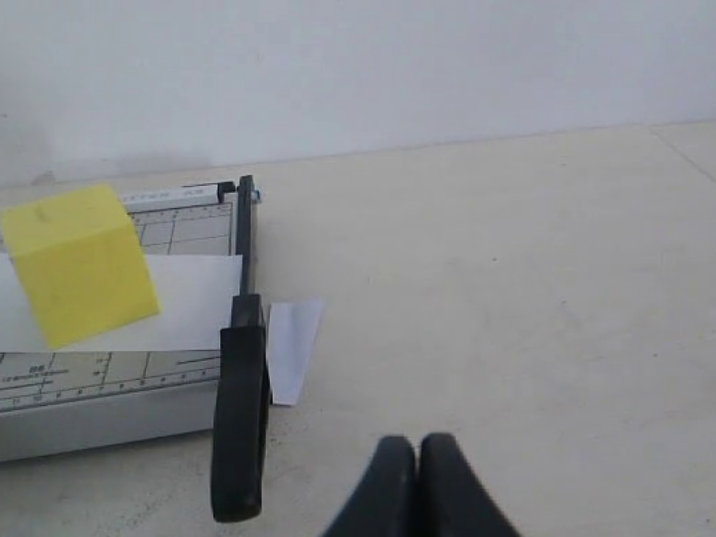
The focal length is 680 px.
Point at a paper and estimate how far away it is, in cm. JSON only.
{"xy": [197, 285], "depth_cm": 41.6}
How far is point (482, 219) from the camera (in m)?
0.55
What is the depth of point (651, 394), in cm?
37.6
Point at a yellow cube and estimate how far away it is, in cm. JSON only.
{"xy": [72, 241], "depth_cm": 35.0}
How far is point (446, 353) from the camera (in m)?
0.41
